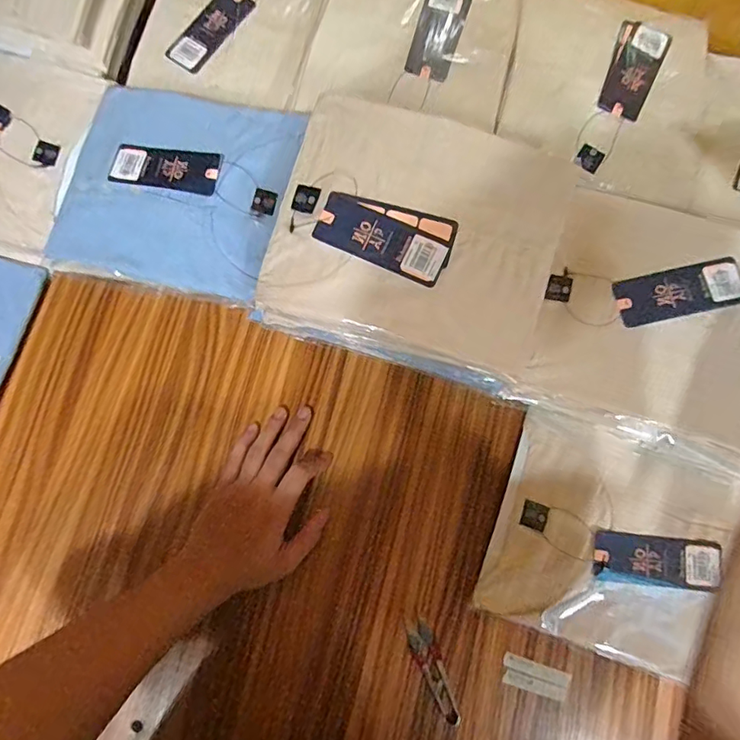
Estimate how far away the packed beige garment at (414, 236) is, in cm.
47.1
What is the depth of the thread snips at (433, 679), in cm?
49.4
